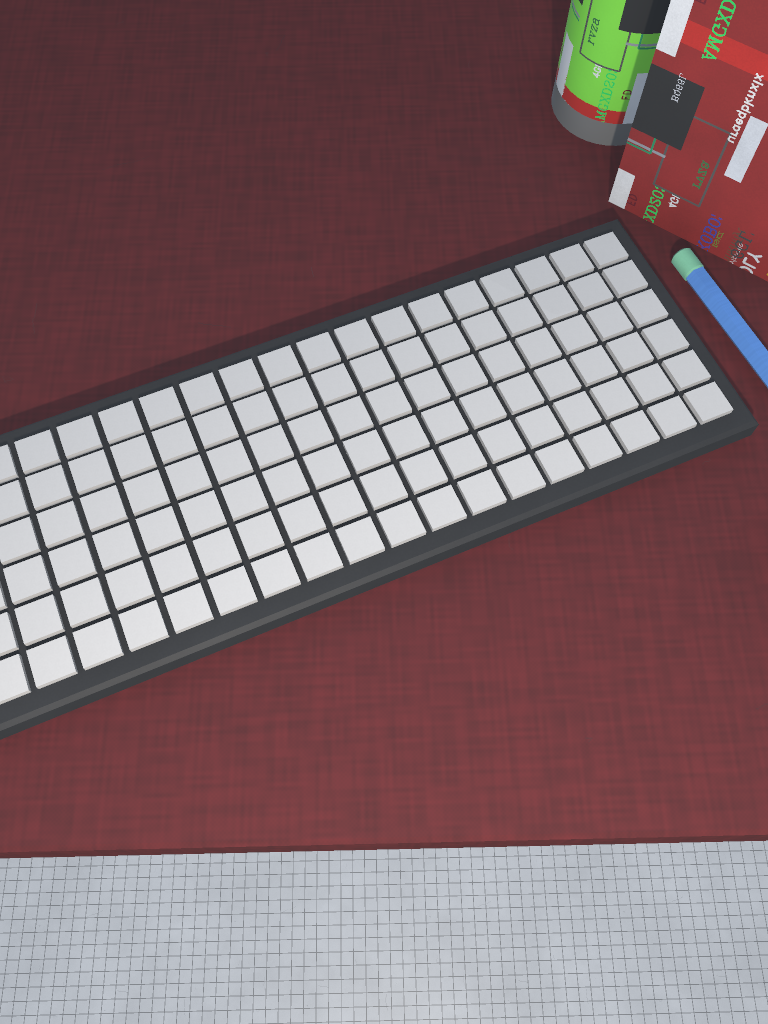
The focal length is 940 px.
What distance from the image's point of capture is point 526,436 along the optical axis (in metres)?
0.415

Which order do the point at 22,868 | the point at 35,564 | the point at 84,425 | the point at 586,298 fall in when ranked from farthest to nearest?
1. the point at 22,868
2. the point at 586,298
3. the point at 84,425
4. the point at 35,564

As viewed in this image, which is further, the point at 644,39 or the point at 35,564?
the point at 644,39

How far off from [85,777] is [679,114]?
0.386 metres

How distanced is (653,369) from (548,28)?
250 millimetres

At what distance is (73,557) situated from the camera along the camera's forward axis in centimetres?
39.0

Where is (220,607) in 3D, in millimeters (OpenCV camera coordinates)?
(-67, 39, 381)

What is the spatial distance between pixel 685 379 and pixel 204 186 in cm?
26.8

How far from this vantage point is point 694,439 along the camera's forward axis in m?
0.418

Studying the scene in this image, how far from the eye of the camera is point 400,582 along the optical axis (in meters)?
0.404

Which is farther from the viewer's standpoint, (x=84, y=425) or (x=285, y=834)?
(x=84, y=425)

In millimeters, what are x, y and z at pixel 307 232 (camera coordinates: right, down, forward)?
(-40, -145, 484)

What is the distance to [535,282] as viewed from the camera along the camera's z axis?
0.450 metres

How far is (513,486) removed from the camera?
404 millimetres

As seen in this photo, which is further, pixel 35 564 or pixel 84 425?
pixel 84 425

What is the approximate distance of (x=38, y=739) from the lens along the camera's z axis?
1.230ft

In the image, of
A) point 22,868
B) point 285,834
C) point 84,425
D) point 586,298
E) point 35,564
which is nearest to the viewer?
point 285,834

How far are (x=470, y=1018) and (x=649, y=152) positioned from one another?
2.701 ft

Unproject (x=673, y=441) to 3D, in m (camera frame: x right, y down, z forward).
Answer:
(0.129, -0.031, 0.418)

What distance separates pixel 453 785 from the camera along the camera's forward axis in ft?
1.209

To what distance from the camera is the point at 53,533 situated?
15.51 inches

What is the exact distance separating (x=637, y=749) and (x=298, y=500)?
0.566ft

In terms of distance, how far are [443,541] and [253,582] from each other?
0.082 m
